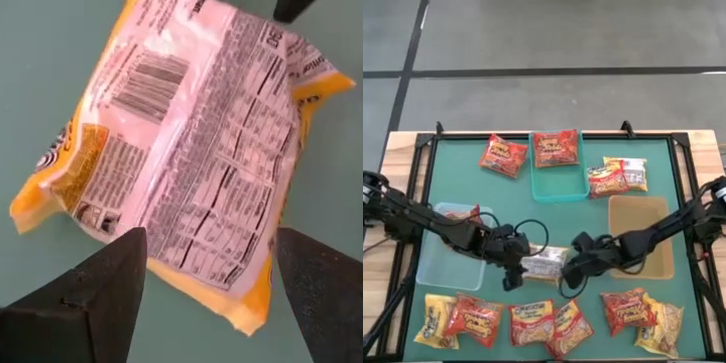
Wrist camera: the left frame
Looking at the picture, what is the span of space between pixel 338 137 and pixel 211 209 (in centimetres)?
10.0

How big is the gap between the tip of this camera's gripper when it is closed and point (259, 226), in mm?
33

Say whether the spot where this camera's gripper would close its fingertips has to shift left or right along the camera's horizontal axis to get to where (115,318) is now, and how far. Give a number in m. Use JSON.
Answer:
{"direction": "left", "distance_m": 0.026}

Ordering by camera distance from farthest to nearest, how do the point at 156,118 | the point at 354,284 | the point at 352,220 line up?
the point at 352,220
the point at 156,118
the point at 354,284

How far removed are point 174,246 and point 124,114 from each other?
56 mm

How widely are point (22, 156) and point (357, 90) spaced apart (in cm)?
18.7

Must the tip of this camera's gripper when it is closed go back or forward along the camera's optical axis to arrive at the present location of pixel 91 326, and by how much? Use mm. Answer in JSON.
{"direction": "back", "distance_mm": 49}

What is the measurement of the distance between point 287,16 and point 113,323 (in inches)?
5.69

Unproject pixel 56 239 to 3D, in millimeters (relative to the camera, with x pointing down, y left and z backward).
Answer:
(26, 57, -148)

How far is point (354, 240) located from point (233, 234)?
3.28 inches

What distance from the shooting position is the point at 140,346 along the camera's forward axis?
0.479ft

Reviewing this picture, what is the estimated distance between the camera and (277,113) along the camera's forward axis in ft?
0.458

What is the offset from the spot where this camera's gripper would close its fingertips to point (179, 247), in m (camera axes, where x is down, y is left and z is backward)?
(0.006, 0.011, -0.022)

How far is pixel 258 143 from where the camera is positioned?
13.6 centimetres

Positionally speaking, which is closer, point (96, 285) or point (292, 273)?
point (96, 285)

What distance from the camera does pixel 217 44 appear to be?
0.439 ft

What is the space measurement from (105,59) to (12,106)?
0.056 metres

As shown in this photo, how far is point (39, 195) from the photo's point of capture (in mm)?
128

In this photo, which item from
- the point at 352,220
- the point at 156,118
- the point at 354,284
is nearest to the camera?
the point at 354,284

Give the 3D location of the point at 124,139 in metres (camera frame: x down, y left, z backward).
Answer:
(-0.016, 0.022, -0.125)

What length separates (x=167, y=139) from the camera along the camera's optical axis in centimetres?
12.6

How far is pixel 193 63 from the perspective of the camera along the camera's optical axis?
0.432ft

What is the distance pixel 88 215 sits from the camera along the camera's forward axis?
127 mm

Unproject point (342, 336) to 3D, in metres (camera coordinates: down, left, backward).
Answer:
(0.034, -0.035, -0.070)

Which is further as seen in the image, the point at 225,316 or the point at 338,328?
the point at 225,316

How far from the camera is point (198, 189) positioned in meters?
0.128

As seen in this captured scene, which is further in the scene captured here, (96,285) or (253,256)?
(253,256)
